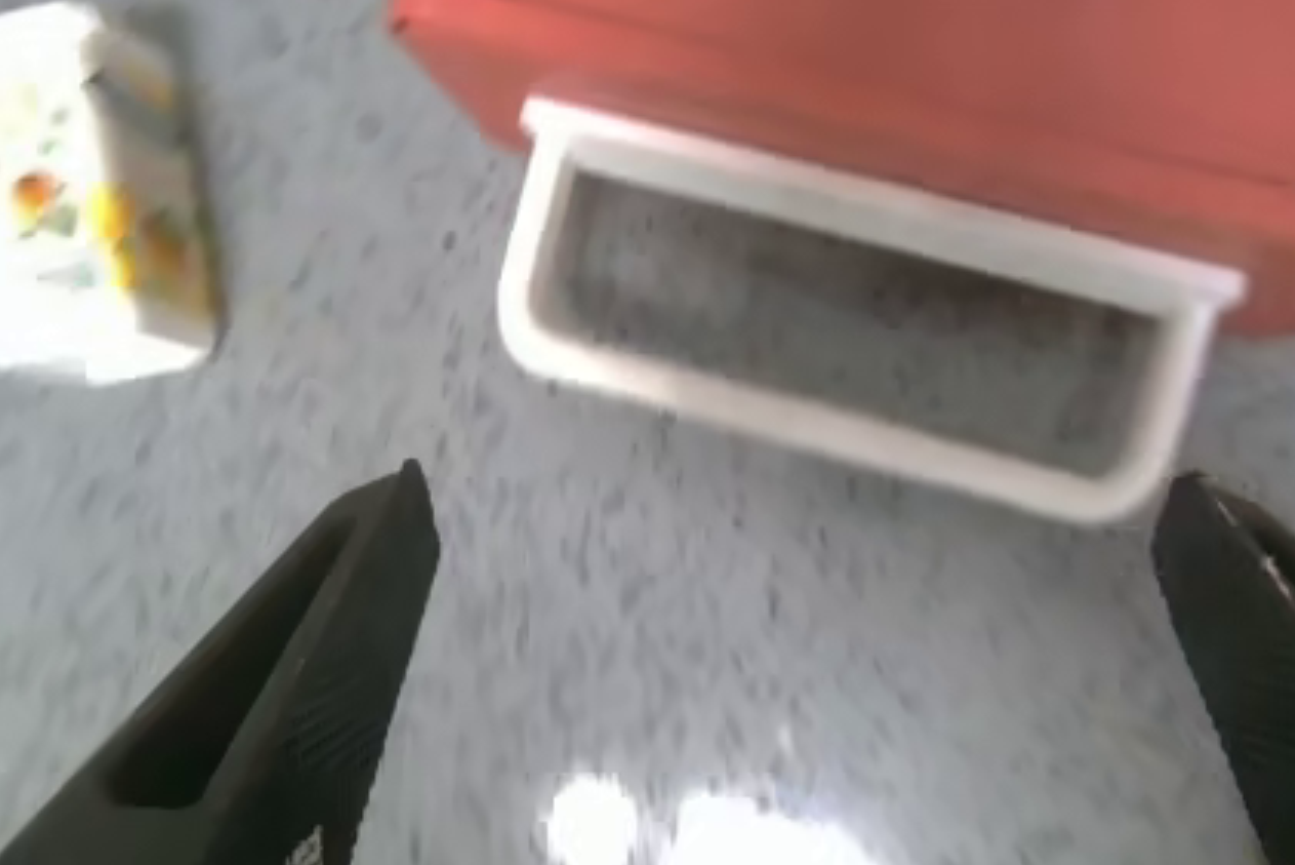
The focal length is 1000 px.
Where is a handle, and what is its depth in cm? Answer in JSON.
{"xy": [1167, 287], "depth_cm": 20.0}
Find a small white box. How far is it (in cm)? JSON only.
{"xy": [53, 90], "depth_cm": 23.2}
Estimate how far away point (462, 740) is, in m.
0.271
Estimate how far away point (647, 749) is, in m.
0.266
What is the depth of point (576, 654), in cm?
26.7
